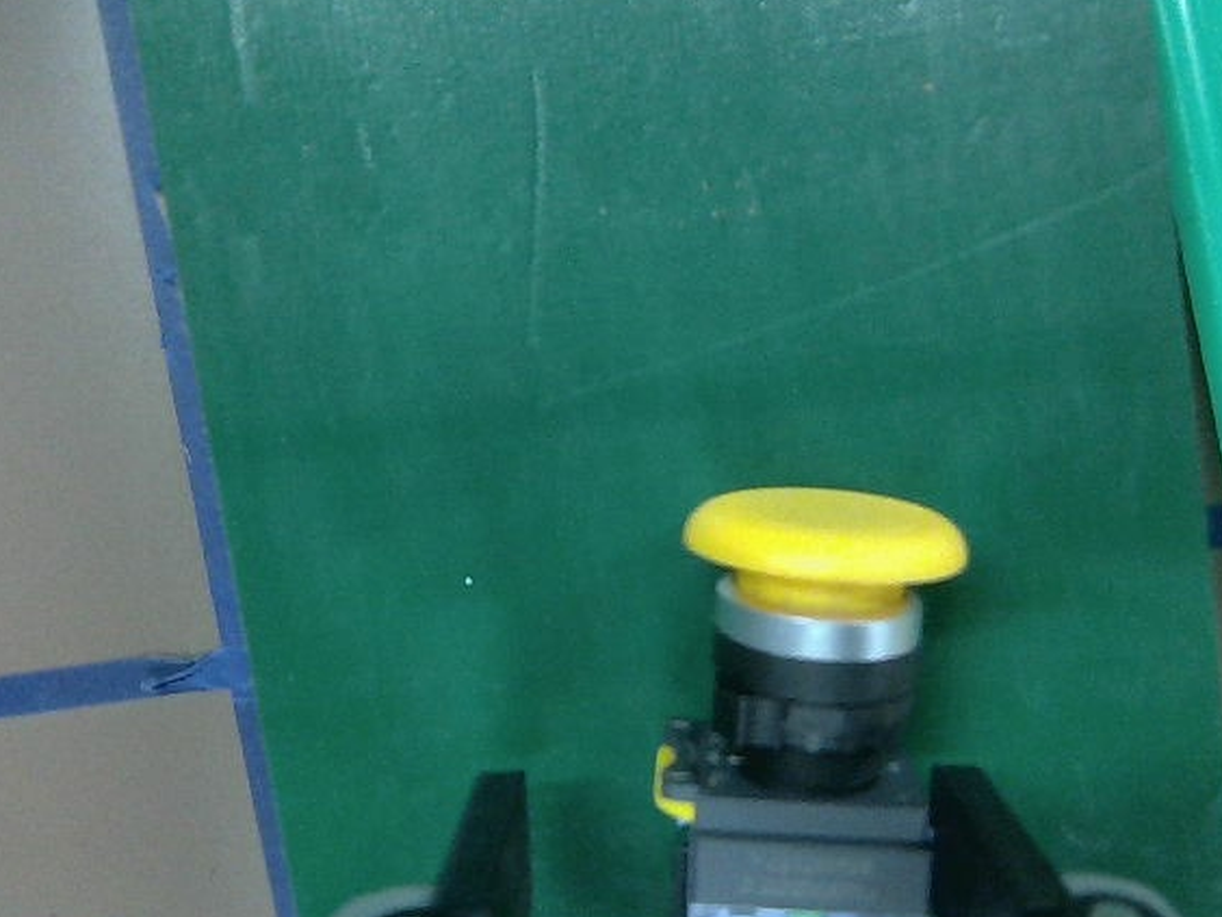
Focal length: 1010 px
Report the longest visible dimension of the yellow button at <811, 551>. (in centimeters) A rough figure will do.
The real-world length of the yellow button at <811, 551> comes to approximately 4 centimetres.
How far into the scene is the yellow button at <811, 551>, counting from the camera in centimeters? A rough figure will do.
In this image, the depth of the yellow button at <811, 551> is roughly 13 centimetres.
